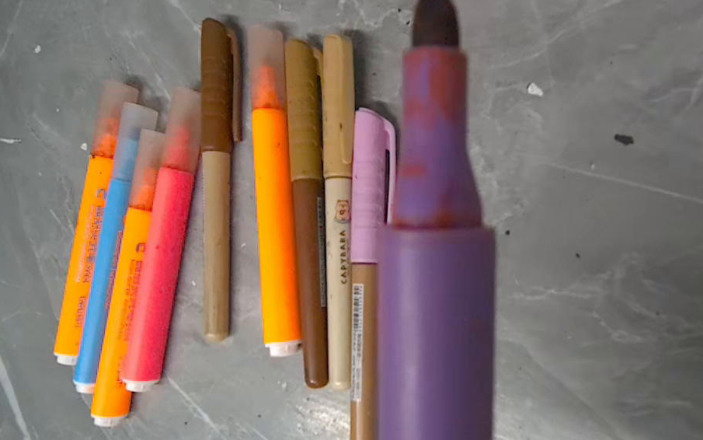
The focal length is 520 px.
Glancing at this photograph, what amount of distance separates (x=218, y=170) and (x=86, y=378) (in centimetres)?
11.6

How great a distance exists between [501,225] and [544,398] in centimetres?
6.1

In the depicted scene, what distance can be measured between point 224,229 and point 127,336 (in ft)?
0.23

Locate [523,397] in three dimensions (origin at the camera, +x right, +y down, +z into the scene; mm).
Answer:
(63, 60, 181)

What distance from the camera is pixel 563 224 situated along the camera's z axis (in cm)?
18.1

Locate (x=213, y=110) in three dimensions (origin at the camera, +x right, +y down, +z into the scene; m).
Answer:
(-0.060, -0.046, 0.250)

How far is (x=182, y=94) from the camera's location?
259 mm

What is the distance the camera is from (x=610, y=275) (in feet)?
0.56

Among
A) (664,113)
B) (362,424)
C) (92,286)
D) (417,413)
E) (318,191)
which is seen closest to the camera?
(417,413)

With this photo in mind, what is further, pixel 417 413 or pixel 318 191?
pixel 318 191

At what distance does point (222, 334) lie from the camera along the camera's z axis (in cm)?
24.1

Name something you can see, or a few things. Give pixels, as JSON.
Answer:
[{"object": "purple pen", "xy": [437, 361]}]

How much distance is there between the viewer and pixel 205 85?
0.25m

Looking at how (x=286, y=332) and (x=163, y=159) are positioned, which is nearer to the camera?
(x=286, y=332)

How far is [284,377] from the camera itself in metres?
0.23

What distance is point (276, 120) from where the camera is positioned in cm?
23.4

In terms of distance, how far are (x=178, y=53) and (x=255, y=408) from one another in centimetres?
16.6

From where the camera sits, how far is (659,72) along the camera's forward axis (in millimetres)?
171
